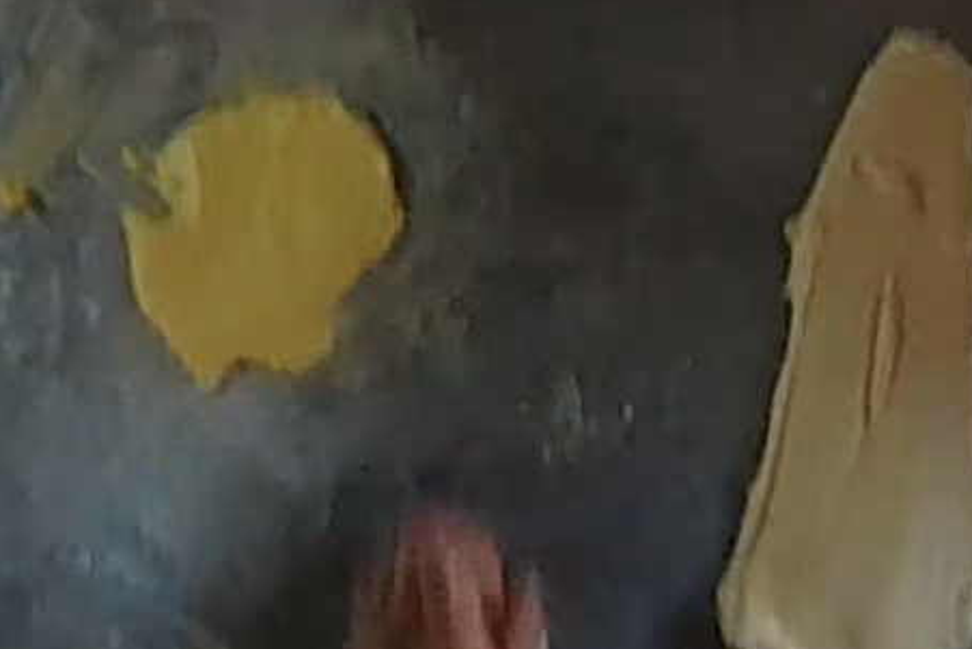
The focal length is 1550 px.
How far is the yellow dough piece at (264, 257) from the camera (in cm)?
64.0
